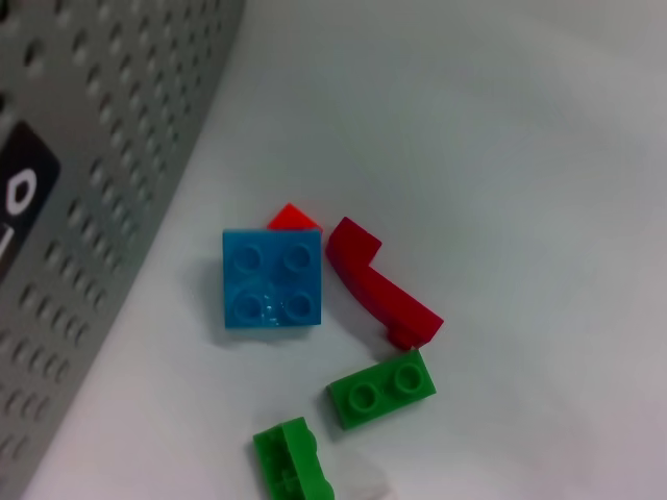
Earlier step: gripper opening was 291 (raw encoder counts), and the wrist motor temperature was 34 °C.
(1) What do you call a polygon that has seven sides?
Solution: A polygon with seven sides is called a heptagon.
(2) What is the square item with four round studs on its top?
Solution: It is a blue toy building brick.
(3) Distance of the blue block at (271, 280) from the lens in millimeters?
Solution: Somewhere near 198 millimetres.
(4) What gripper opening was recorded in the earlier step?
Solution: 291 raw encoder counts
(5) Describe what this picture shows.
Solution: Several colourful plastic toy bricks lie on a pale surface, with a grey panel full of holes along the left side.
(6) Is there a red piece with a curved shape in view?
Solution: Yes, there is.
